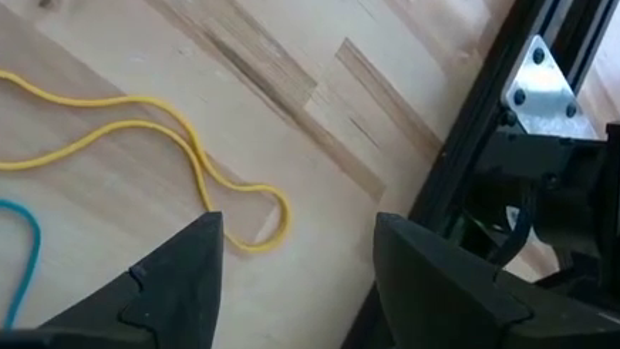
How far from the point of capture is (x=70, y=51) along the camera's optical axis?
6.06 inches

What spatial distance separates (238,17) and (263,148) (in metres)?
0.058

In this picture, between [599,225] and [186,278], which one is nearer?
[186,278]

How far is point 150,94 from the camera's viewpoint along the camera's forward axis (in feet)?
0.568

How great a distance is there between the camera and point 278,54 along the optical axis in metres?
0.206

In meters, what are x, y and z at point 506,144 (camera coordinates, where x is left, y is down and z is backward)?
(-0.099, -0.015, -0.245)

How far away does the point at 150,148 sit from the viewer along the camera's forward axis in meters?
0.176

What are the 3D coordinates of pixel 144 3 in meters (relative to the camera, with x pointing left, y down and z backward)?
(0.063, -0.064, -0.167)

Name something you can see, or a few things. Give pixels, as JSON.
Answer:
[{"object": "yellow band", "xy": [94, 133]}]

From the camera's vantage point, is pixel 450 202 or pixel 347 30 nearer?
pixel 347 30

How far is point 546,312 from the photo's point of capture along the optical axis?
0.216 ft

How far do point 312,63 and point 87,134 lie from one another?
0.349 feet

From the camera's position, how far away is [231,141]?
0.647 feet

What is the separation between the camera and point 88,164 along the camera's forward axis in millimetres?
163

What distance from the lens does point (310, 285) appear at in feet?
0.769

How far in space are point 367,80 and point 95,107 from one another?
0.135 m

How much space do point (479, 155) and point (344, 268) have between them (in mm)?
93
